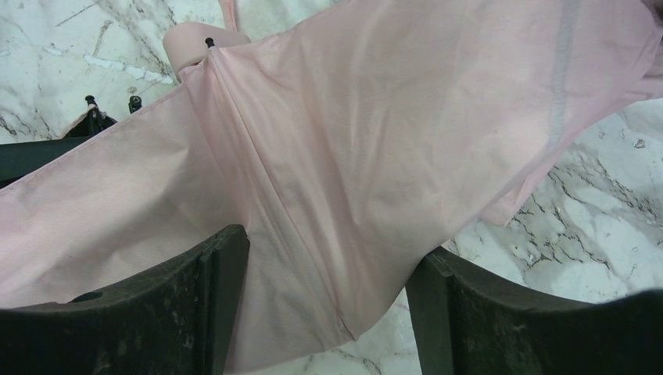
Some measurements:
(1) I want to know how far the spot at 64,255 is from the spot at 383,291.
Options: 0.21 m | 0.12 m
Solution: 0.12 m
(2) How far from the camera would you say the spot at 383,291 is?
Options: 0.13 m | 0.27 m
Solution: 0.13 m
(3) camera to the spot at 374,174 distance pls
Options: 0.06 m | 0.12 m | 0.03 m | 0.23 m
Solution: 0.12 m
